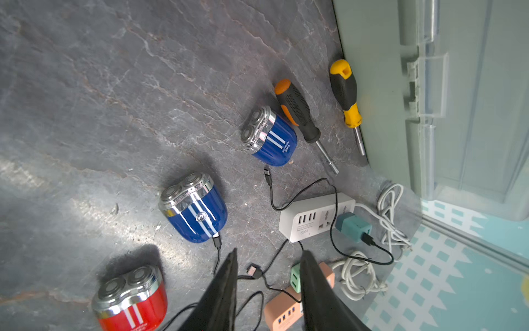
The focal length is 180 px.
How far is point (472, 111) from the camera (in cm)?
19.5
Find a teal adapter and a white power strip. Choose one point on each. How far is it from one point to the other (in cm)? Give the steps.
Teal adapter: at (351, 225), depth ≈ 31.6 cm
White power strip: at (305, 219), depth ≈ 29.2 cm
Offset in the image plane ≈ 8.5 cm
Depth offset = 31.6 - 29.2 = 2.4 cm
Straight-line distance = √(offset in the image plane² + depth offset²) = √(8.5² + 2.4²) = 8.8 cm
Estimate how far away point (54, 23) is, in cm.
13.2
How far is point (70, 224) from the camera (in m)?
0.165
